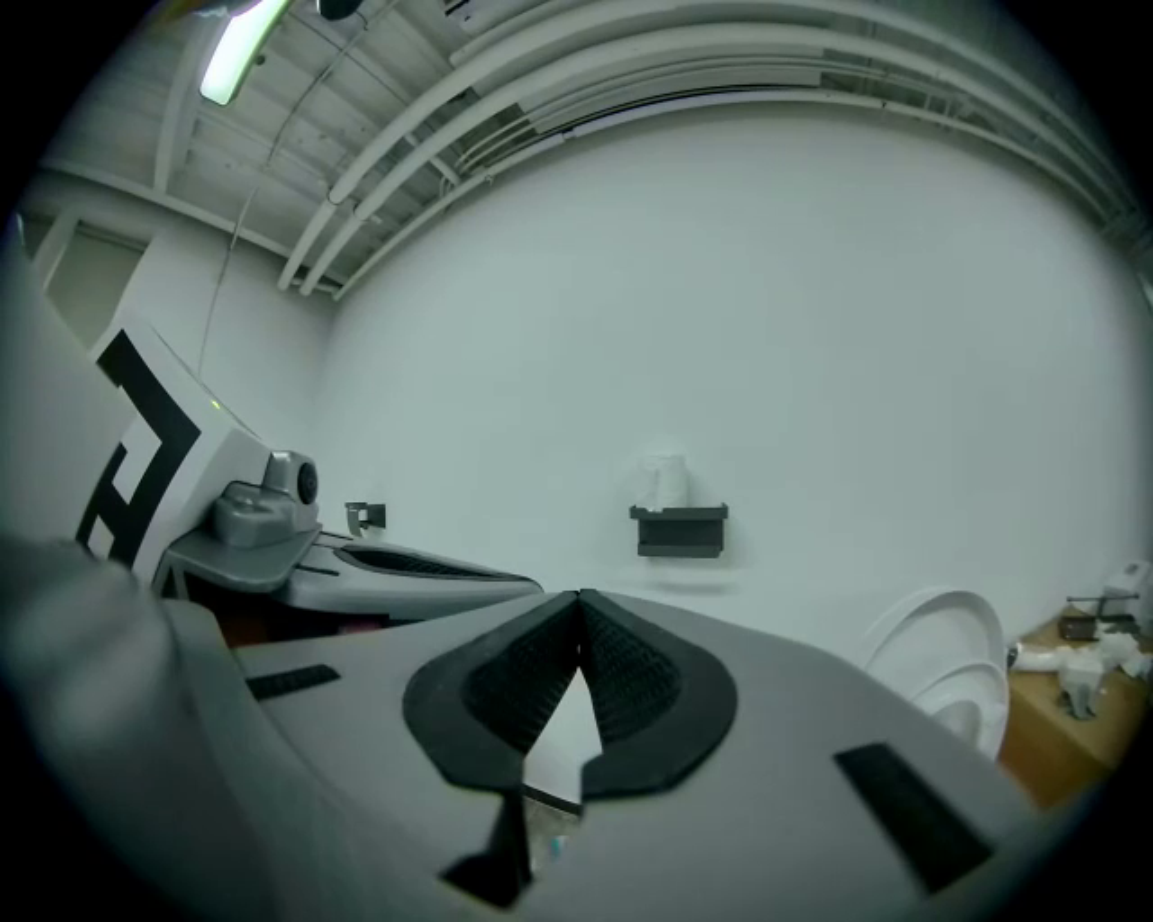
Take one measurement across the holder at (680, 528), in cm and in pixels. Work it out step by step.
Actual span ≈ 17.1 cm
Opposite edges: (638, 532), (723, 530)
Span in the image = √((723 − 638)² + (532 − 530)²) = 85 px
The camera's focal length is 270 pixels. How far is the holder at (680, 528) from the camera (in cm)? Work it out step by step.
Distance = focal length × actual span ÷ span in the image = 270 × 17.1 ÷ 85 = 54.3 cm
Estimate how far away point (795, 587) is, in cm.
42.3
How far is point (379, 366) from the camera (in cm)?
110.4
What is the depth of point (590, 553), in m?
0.60
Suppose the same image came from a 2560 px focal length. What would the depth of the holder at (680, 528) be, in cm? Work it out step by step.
Distance = focal length × actual span ÷ span in the image = 2560 × 17.1 ÷ 85 = 515.0 cm
